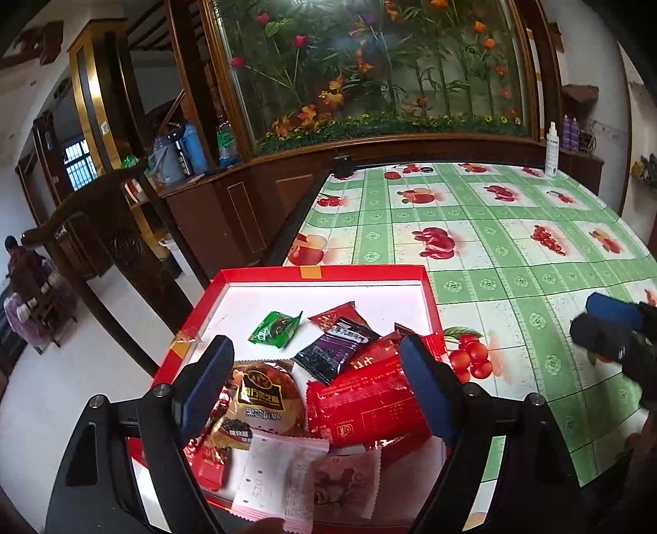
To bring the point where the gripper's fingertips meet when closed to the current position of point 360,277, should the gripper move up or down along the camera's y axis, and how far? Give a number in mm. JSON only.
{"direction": "up", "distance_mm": 26}

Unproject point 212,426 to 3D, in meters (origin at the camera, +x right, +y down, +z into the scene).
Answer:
(-0.077, 0.117, 0.150)

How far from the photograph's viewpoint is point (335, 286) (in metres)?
0.304

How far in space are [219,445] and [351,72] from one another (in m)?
1.497

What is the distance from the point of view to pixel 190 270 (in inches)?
76.66

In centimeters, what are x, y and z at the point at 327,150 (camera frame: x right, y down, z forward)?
(5.9, -65.1, 127.8)

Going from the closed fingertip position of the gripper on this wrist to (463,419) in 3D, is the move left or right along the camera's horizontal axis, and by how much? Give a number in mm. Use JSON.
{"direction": "right", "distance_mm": 46}

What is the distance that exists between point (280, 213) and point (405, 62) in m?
1.208

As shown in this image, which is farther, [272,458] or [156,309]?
[156,309]

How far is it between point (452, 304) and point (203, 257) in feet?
5.693

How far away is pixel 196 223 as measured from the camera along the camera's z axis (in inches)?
59.64

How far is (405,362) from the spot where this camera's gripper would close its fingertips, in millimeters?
49

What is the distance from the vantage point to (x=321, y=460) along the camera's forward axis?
0.420 feet

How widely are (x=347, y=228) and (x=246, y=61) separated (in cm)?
135.8

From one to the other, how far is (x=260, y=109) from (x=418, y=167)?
109.3 centimetres

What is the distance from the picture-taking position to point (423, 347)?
3.82 inches

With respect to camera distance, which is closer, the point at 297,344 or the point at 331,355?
the point at 331,355

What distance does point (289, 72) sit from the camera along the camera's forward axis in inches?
42.58

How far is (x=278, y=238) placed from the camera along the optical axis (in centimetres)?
44.7

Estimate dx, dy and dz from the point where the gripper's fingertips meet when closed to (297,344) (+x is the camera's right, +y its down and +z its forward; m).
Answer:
(-0.018, 0.040, 0.115)

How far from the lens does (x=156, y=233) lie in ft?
5.890

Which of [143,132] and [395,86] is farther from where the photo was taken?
[143,132]

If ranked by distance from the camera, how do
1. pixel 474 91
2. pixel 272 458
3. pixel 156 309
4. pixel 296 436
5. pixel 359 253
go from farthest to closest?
1. pixel 474 91
2. pixel 156 309
3. pixel 359 253
4. pixel 296 436
5. pixel 272 458

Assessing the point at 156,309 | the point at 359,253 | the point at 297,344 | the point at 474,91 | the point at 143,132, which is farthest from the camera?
the point at 143,132

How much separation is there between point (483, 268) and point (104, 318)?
66.5 centimetres

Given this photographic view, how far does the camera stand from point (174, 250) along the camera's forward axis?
1850mm

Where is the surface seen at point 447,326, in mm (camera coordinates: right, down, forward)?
(136, 59, 232)
